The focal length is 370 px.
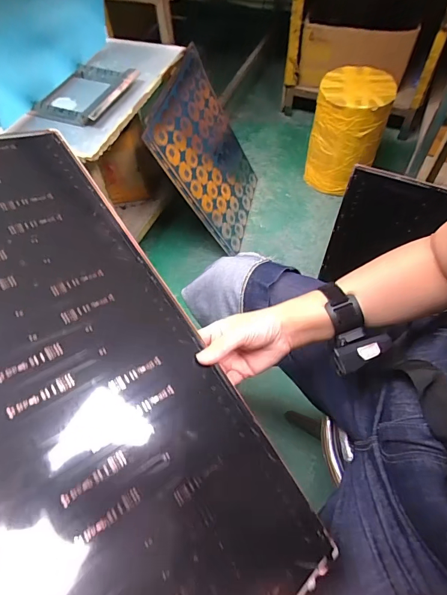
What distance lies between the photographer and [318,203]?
132.2cm

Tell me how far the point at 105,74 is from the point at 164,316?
0.741 metres

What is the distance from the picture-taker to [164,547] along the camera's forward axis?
31.1 centimetres

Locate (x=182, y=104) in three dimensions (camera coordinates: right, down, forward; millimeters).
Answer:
(-108, -518, 985)

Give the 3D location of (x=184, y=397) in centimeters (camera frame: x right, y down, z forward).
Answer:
(-3.9, 9.9, 37.2)

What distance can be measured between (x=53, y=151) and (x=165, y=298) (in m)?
0.228

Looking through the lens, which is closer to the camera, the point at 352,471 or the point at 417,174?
the point at 352,471

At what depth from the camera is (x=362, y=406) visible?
494 mm

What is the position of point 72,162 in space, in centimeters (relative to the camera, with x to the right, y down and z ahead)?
(-18.2, -16.3, 44.4)

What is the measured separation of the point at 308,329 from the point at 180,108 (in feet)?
2.598

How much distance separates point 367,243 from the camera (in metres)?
0.696

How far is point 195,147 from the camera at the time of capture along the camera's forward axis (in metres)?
1.029

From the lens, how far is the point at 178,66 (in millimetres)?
946

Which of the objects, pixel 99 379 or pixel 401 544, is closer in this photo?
pixel 99 379

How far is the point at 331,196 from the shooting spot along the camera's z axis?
1340 millimetres

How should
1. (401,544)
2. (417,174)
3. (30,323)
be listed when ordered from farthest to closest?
(417,174) → (401,544) → (30,323)

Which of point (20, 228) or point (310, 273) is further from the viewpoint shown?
point (310, 273)

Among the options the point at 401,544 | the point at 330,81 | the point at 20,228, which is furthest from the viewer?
the point at 330,81

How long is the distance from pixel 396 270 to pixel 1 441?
0.413m

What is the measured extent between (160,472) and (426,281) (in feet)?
1.111

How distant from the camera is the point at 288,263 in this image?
3.948 feet

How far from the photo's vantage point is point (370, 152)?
3.953ft

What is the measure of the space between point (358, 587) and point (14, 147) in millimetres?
622
